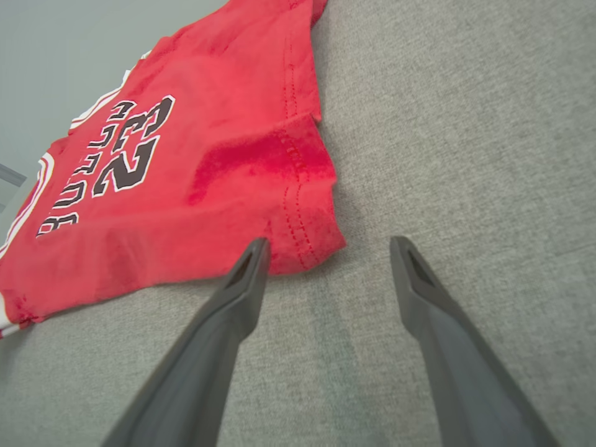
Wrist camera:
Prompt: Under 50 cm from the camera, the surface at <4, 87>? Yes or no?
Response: no

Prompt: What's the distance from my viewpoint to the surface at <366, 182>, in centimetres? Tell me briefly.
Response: The range from the camera to the surface at <366, 182> is 12.1 cm.

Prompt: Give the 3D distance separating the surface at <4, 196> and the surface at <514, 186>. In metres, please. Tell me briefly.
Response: Measured point to point, the surface at <4, 196> and the surface at <514, 186> are 1.278 m apart.

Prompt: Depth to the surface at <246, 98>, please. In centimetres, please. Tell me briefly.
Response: From the viewpoint of this photo, the surface at <246, 98> is 17.7 cm away.

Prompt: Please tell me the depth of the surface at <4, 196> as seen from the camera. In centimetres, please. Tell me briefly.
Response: Seen from the camera, the surface at <4, 196> lies at a depth of 93.8 cm.

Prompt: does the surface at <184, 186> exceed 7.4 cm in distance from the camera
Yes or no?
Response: yes

